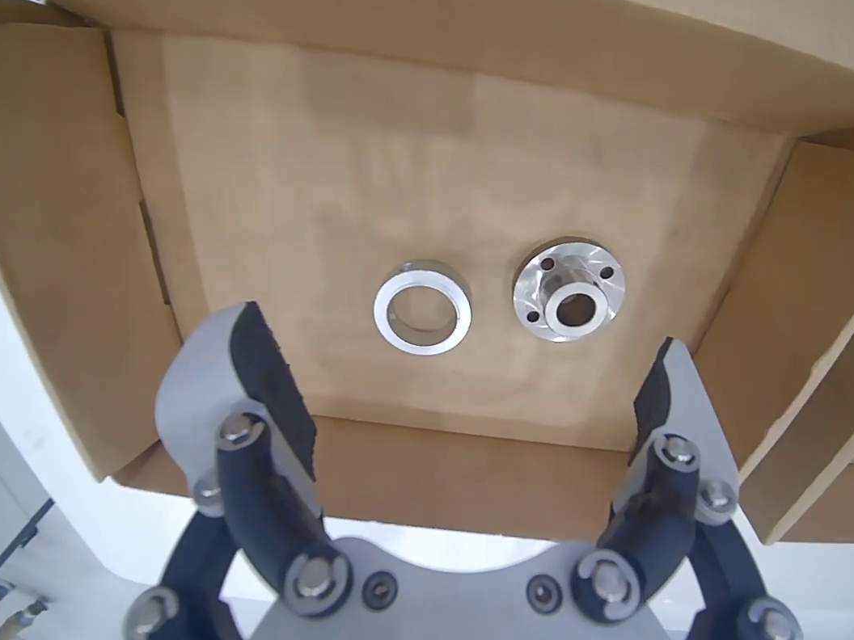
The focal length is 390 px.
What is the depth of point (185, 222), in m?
0.186
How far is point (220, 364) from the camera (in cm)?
8.6
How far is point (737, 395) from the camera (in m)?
0.181
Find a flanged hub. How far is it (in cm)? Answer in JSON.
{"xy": [568, 291], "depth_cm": 17.7}
